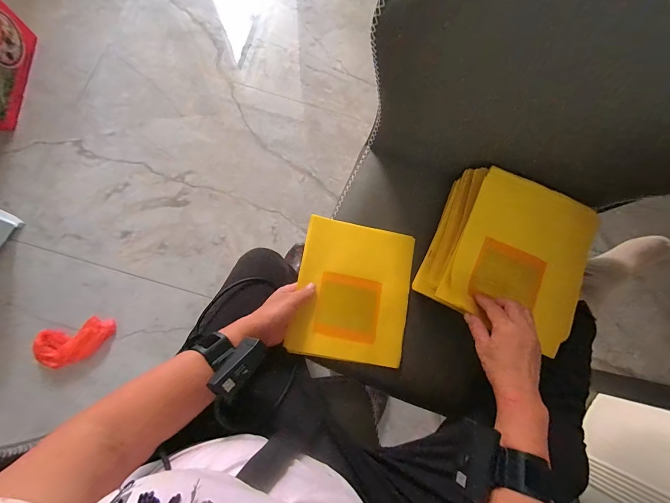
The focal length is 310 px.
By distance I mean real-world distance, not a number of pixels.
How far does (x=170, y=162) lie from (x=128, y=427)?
3.309 ft

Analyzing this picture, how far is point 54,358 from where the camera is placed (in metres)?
0.85

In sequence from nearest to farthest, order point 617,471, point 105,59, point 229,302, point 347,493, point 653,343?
1. point 347,493
2. point 229,302
3. point 617,471
4. point 653,343
5. point 105,59

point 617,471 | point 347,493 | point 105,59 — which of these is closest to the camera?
point 347,493

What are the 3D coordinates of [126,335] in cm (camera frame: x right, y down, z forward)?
(-64.3, 25.9, 94.8)

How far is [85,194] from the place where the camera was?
3.397 feet

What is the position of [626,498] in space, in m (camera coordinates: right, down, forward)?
(0.793, 0.673, 0.838)

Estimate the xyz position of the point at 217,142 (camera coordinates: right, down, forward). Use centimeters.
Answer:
(-42.4, -39.5, 111.3)

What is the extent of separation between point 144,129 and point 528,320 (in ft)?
4.14

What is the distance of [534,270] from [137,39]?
4.968 ft

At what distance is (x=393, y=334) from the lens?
20.04 inches

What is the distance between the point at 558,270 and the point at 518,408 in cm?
24.1

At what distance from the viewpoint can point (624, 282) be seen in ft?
3.86

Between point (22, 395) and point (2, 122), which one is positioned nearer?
point (22, 395)

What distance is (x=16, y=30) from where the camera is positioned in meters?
1.02

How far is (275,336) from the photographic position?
1.472ft

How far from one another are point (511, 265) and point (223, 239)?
83.3 cm

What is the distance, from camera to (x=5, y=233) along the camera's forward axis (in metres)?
0.91

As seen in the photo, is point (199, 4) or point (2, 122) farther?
point (199, 4)

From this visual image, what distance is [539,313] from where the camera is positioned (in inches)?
18.52

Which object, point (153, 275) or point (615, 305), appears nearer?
point (153, 275)

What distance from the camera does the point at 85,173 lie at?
1062mm

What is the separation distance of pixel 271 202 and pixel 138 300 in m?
0.53
